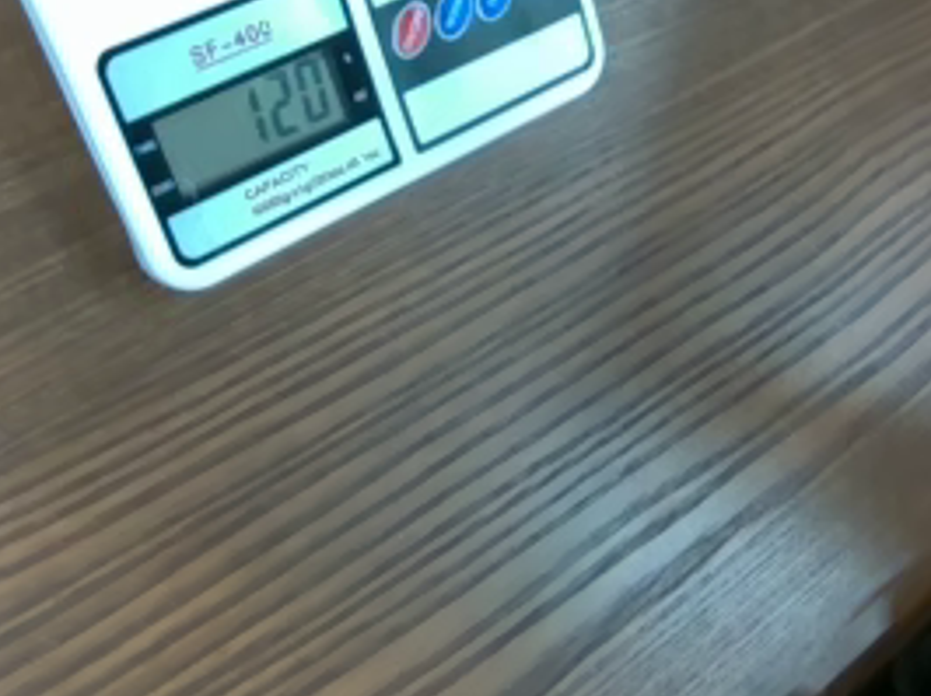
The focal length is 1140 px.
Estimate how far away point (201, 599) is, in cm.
29.5
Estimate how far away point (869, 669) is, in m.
0.421
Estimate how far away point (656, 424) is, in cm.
36.8
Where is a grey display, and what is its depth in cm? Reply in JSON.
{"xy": [278, 110], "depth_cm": 28.1}
